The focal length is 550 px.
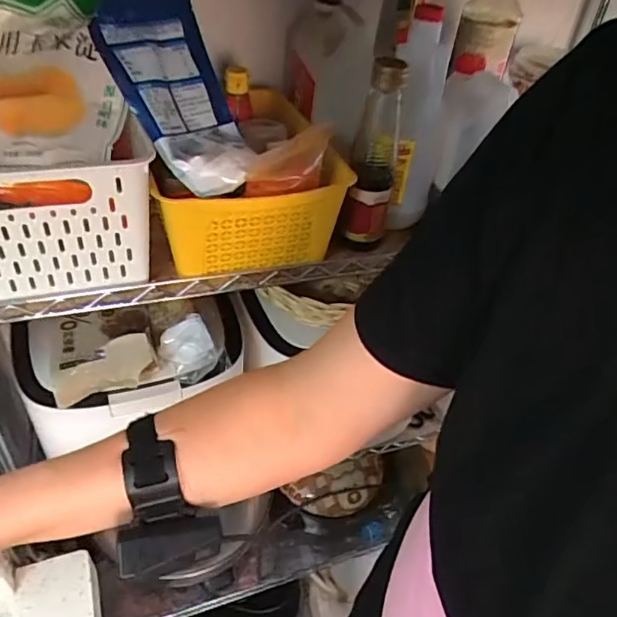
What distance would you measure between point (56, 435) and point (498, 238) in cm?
50.6

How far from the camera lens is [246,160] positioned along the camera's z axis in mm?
488

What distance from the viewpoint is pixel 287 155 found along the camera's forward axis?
49.8 cm

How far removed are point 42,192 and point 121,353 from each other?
0.185m

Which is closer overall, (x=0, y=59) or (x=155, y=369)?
(x=0, y=59)

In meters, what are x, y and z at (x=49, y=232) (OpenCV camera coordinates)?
(-0.210, -0.062, 0.451)

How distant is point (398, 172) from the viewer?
0.593 m

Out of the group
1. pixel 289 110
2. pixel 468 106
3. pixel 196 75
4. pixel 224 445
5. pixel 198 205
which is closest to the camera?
pixel 224 445

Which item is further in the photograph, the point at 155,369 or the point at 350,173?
the point at 155,369

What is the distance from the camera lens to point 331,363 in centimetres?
37.4

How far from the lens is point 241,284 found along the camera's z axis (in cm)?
54.8

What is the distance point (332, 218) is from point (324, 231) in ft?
0.051

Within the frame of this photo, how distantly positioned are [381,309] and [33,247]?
0.301m

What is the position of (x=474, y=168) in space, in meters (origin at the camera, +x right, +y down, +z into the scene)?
(0.093, -0.078, 0.305)

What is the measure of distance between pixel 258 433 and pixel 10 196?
0.288 meters

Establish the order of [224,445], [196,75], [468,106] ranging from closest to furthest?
[224,445] → [196,75] → [468,106]

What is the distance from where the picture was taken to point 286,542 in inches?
41.88

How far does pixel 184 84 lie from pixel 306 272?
0.688 ft

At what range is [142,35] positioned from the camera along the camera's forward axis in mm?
480

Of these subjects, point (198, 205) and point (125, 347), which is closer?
point (198, 205)

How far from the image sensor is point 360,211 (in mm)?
572

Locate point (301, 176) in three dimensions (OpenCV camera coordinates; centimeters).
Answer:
(-0.7, -12.0, 50.2)

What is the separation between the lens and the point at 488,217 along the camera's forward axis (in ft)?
1.042
